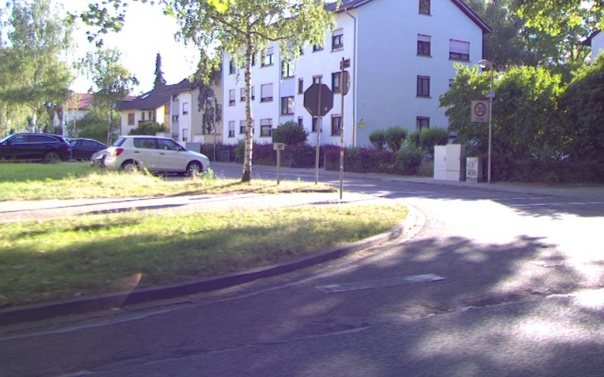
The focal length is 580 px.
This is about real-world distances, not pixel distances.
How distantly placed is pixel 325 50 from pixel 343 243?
34.4 meters

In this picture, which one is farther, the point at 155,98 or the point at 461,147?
the point at 155,98

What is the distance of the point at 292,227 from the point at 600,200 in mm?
10547

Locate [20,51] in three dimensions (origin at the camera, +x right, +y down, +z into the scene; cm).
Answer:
(-2312, -1089, 4830)

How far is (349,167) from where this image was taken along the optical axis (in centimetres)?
3069

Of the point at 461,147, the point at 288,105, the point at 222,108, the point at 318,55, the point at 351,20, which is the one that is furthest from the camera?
the point at 222,108

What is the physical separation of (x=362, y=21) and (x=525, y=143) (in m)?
16.0

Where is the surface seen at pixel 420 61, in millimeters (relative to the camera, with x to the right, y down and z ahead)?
(8506, -8710, 40938)

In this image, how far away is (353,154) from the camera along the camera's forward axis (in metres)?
29.9

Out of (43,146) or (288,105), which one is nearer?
(43,146)

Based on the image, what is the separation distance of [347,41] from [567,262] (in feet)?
108

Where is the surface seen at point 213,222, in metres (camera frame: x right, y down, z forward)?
(-1.34, 0.49, 9.01)

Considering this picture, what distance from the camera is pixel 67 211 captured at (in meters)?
9.67

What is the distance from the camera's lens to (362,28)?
125 feet

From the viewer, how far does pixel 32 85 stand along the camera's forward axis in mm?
45189

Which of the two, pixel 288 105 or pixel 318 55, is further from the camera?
pixel 288 105

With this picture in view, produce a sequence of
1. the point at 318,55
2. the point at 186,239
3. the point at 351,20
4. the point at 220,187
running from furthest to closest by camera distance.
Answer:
the point at 318,55 → the point at 351,20 → the point at 220,187 → the point at 186,239

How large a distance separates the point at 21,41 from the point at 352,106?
3079cm

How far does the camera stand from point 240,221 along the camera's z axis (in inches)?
362

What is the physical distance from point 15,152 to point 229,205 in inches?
844

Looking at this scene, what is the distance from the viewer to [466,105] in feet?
71.4

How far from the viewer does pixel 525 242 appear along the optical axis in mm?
8469

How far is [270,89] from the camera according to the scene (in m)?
47.2
